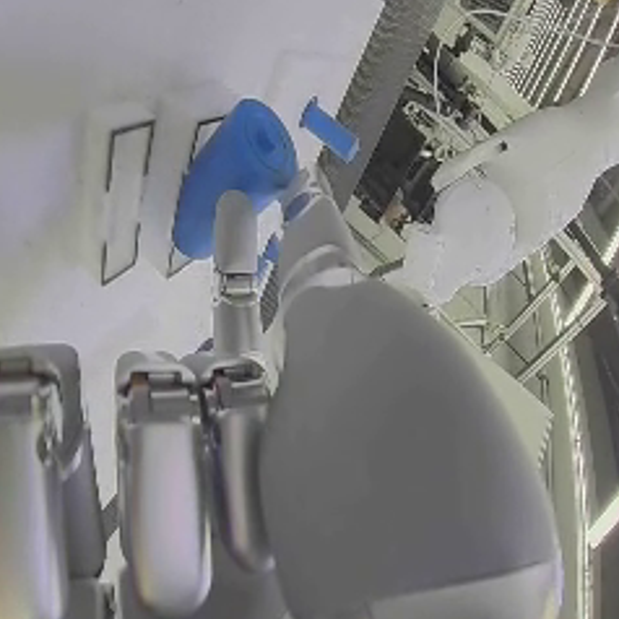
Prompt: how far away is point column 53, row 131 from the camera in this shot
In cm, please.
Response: Point column 53, row 131 sits about 8.3cm away.

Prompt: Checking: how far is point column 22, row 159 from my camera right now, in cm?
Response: Estimated at 7.8cm.

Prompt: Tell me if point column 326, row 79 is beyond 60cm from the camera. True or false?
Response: False.

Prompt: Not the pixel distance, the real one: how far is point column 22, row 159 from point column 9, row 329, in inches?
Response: Around 2.1in, point to point.

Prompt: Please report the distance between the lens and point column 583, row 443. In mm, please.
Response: I'd say 1809mm.

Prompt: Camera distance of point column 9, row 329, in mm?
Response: Around 101mm.

